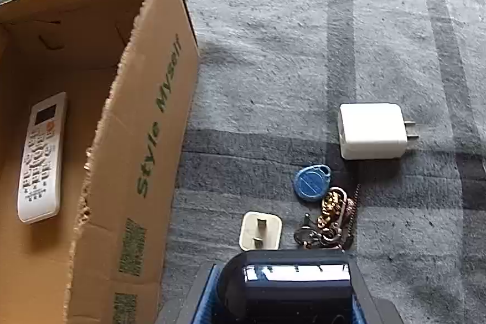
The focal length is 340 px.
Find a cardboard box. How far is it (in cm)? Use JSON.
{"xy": [75, 279], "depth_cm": 13.5}
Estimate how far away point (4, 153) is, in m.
0.278
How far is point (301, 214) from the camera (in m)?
0.261
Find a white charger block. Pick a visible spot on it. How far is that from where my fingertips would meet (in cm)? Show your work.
Where the fingertips would meet: pixel (282, 277), depth ≈ 12.9 cm
White charger block: pixel (370, 129), depth ≈ 25.7 cm
Ahead = object depth - fingertip depth = 25.7 - 12.9 = 12.8 cm
Right of the fingertips ≈ 6.9 cm
Down from the fingertips ≈ -7.8 cm
Total distance = sqrt(ahead^2 + right^2 + down^2) = sqrt(12.8^2 + 6.9^2 + (-7.8)^2) = 16.5 cm
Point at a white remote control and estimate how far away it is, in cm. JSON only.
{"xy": [41, 162], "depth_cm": 25.3}
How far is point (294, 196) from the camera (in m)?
0.266
